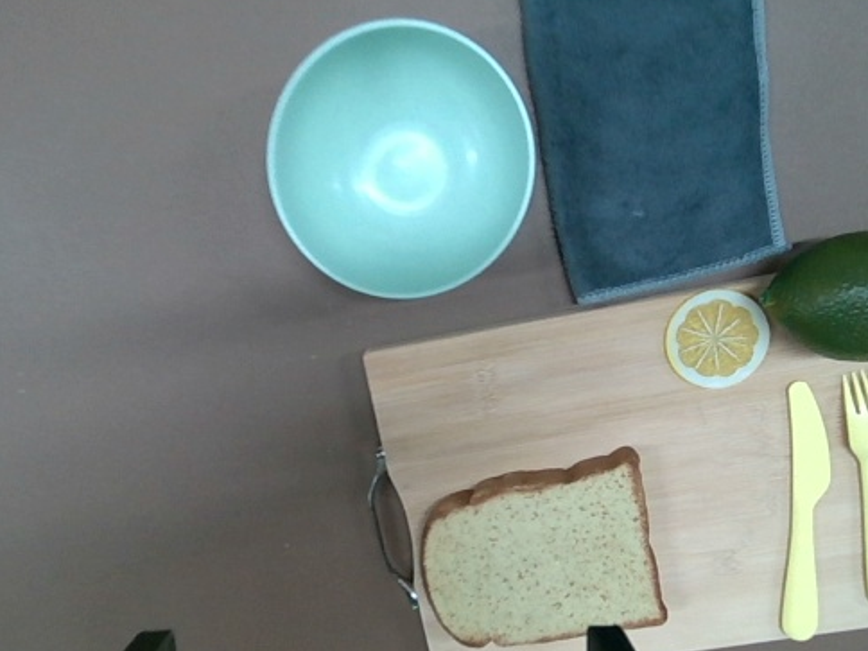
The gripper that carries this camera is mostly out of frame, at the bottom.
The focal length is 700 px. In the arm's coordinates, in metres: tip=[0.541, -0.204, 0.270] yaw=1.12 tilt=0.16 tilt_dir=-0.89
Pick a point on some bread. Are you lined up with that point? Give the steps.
Bread: at (537, 556)
Going straight down, the gripper lands at: (438, 371)
Offset right in the picture ~ 0.061 m
Offset up in the picture ~ -0.115 m
Picture right, in the arm's axes = (cos(yaw), sin(yaw)) = (cos(1.12), sin(1.12)) = (0.436, 0.900)
Picture up, in the arm's axes = (-sin(yaw), cos(yaw)) = (-0.900, 0.436)
Move = offset right * picture right + offset up * picture up = 0.061 * (0.436, 0.900) + (-0.115) * (-0.900, 0.436) = (0.130, 0.005) m
Goal = tip + move = (0.541, -0.204) + (0.130, 0.005) = (0.671, -0.199) m
Length of the move = sqrt(0.130**2 + 0.005**2) = 0.130 m
Lined up (within 0.02 m)? 0.130 >= 0.02, so no
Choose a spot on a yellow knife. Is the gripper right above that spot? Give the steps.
Yellow knife: at (807, 427)
Going straight down, the gripper lands at: (438, 371)
Offset right in the picture ~ 0.222 m
Offset up in the picture ~ -0.034 m
Picture right, in the arm's axes = (cos(yaw), sin(yaw)) = (cos(1.12), sin(1.12)) = (0.436, 0.900)
Picture up, in the arm's axes = (-sin(yaw), cos(yaw)) = (-0.900, 0.436)
Move = offset right * picture right + offset up * picture up = 0.222 * (0.436, 0.900) + (-0.034) * (-0.900, 0.436) = (0.127, 0.185) m
Goal = tip + move = (0.541, -0.204) + (0.127, 0.185) = (0.668, -0.019) m
Length of the move = sqrt(0.127**2 + 0.185**2) = 0.224 m
Lined up (within 0.02 m)? 0.224 >= 0.02, so no
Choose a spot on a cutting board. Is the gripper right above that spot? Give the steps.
Cutting board: at (572, 386)
Going straight down, the gripper lands at: (438, 371)
Offset right in the picture ~ 0.081 m
Offset up in the picture ~ -0.009 m
Picture right, in the arm's axes = (cos(yaw), sin(yaw)) = (cos(1.12), sin(1.12)) = (0.436, 0.900)
Picture up, in the arm's axes = (-sin(yaw), cos(yaw)) = (-0.900, 0.436)
Move = offset right * picture right + offset up * picture up = 0.081 * (0.436, 0.900) + (-0.009) * (-0.900, 0.436) = (0.043, 0.069) m
Goal = tip + move = (0.541, -0.204) + (0.043, 0.069) = (0.584, -0.135) m
Length of the move = sqrt(0.043**2 + 0.069**2) = 0.081 m
Lined up (within 0.02 m)? 0.081 >= 0.02, so no
